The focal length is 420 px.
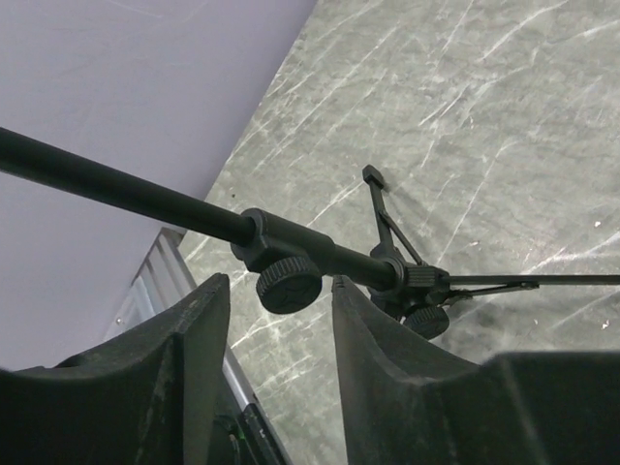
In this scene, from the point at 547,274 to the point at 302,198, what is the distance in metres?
0.206

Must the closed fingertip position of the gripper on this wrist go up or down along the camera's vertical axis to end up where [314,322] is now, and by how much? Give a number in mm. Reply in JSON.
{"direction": "down", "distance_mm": 51}

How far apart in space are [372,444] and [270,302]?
79 millimetres

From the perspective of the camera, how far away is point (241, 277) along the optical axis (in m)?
0.405

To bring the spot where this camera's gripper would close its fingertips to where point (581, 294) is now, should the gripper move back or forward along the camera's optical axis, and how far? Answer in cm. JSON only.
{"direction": "forward", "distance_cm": 6.2}

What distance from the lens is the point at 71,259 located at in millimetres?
497

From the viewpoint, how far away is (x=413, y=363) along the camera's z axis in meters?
0.073

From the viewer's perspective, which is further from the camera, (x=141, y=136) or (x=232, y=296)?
(x=141, y=136)

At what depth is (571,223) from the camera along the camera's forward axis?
0.730ft

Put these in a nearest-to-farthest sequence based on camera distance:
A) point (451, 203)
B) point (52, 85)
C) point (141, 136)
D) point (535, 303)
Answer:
point (535, 303) → point (451, 203) → point (52, 85) → point (141, 136)

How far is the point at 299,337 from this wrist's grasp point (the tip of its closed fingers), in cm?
19.4

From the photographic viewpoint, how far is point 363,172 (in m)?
0.321

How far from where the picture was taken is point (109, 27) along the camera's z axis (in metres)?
0.398

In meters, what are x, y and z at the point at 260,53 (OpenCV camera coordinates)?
(-0.058, -0.208, 0.485)

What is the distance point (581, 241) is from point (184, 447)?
214mm

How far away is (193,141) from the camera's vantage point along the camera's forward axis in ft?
1.641

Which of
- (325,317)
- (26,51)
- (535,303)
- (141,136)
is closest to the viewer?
(535,303)

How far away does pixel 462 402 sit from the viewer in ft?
0.124

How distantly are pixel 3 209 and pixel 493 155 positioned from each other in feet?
1.540

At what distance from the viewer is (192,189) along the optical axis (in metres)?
0.530

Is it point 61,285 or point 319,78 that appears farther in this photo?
point 61,285

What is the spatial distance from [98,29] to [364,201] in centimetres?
30.8

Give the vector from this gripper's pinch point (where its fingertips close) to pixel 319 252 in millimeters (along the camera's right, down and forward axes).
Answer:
(14, -10, 12)

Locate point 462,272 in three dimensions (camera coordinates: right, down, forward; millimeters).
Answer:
(92, 24, 256)

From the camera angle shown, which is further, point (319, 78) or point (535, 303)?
point (319, 78)

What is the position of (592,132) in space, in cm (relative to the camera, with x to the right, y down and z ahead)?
(15.0, -5.3, 22.7)

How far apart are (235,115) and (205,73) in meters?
0.060
